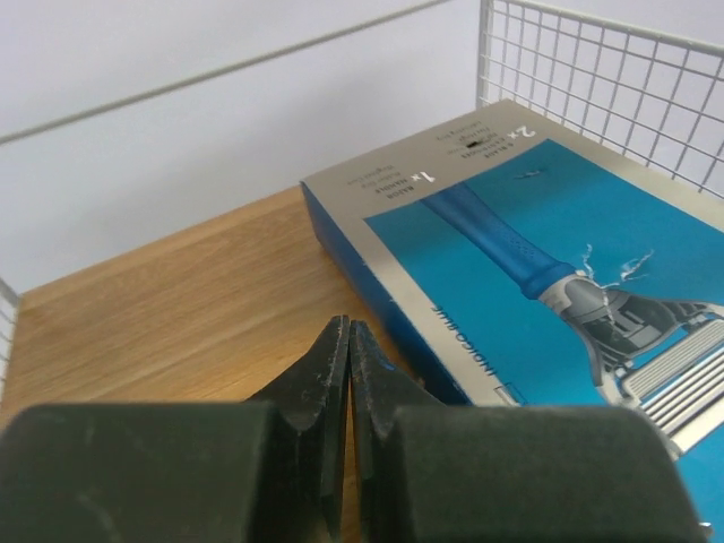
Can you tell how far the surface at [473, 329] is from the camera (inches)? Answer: 5.1
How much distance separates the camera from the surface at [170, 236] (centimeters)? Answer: 24.6
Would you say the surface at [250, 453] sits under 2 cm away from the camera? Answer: No
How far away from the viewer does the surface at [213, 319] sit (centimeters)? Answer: 19.7
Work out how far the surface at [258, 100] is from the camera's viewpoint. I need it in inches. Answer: 13.6
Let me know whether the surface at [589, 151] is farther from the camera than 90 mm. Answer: Yes
